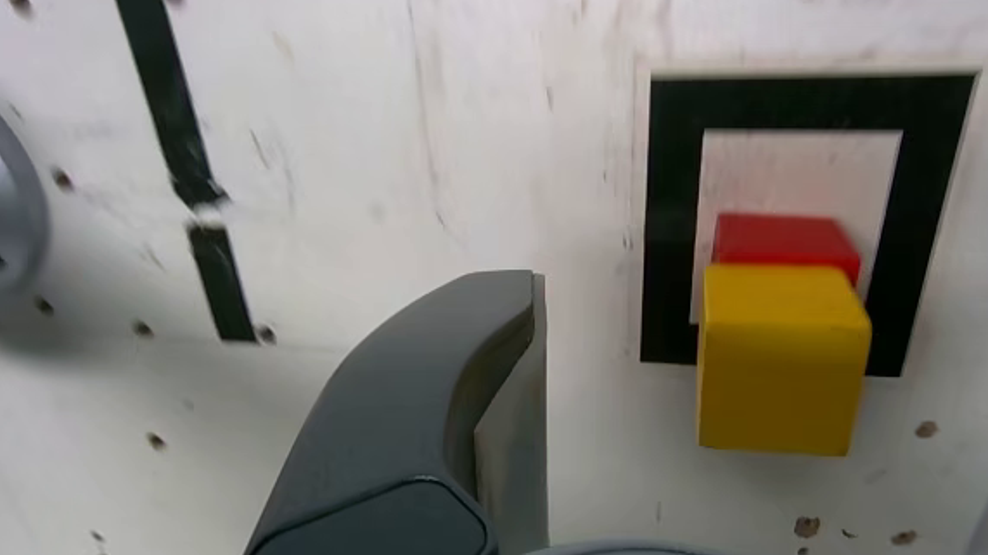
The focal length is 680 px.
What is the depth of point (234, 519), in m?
0.370
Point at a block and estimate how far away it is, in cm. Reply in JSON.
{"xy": [786, 329], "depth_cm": 17.4}
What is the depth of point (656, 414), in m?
0.279
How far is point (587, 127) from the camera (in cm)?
23.1
